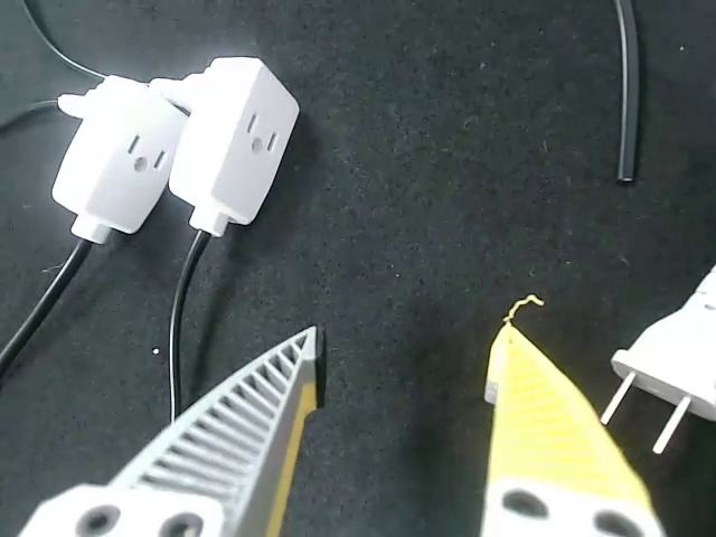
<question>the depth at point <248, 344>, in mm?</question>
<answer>169 mm</answer>
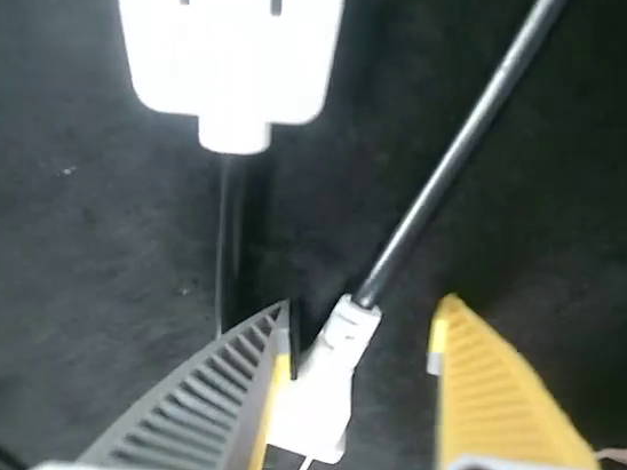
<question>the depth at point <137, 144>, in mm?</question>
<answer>101 mm</answer>
